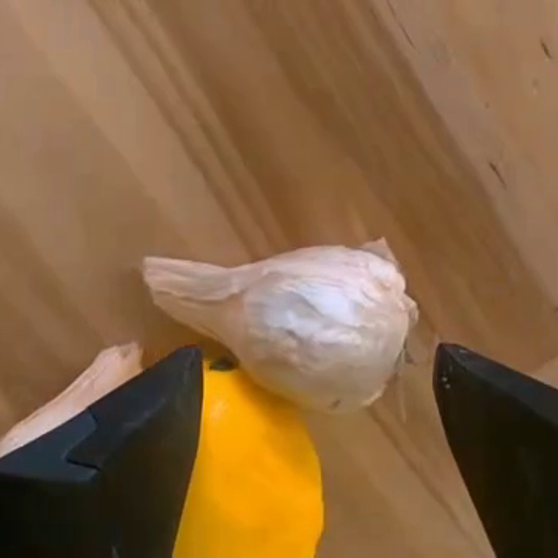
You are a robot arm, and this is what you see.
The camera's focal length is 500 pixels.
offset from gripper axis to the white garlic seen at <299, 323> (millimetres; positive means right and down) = -6, -9
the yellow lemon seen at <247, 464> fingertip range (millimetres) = 30
